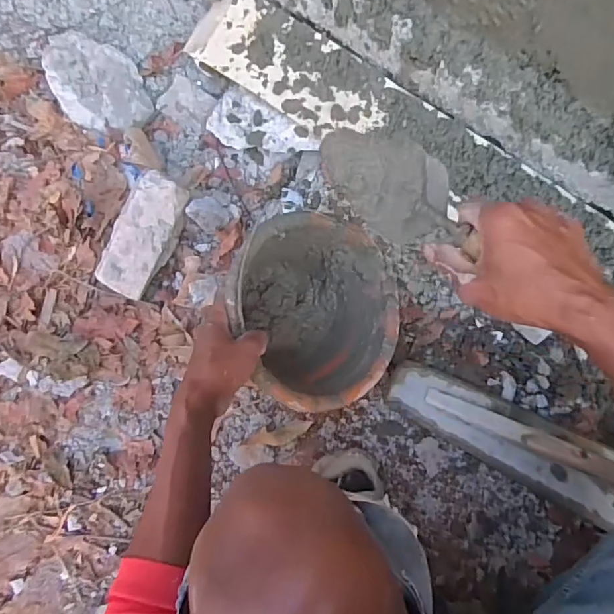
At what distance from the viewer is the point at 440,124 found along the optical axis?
29.93 inches

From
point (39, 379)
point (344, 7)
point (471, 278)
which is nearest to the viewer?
point (471, 278)

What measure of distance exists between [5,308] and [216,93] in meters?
0.547

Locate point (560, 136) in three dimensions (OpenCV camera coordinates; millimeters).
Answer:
(344, -231, 662)

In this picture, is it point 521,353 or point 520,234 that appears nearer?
point 520,234

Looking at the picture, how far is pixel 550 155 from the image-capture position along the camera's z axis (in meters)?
0.701

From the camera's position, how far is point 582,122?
643 millimetres

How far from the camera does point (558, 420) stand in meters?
0.805

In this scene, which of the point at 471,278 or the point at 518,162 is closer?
the point at 471,278

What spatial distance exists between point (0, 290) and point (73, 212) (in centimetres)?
18.4

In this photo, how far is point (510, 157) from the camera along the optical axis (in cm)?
73.6

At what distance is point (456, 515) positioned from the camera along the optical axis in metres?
0.703

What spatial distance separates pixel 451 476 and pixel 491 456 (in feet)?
0.232

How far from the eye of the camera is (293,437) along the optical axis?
2.464ft

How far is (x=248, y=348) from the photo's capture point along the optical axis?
541 millimetres

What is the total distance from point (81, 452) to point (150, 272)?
1.024 ft

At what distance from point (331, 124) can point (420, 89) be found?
14.9cm

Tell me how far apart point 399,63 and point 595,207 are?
0.370 m

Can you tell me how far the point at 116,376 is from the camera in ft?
2.652

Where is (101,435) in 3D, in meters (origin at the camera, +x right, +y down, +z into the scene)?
(-0.336, 0.211, 0.795)

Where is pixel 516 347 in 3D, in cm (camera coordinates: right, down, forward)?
(34.6, 6.8, 80.2)

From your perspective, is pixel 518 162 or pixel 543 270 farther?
pixel 518 162

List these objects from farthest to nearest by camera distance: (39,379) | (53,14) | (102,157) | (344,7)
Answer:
(53,14) → (102,157) → (39,379) → (344,7)
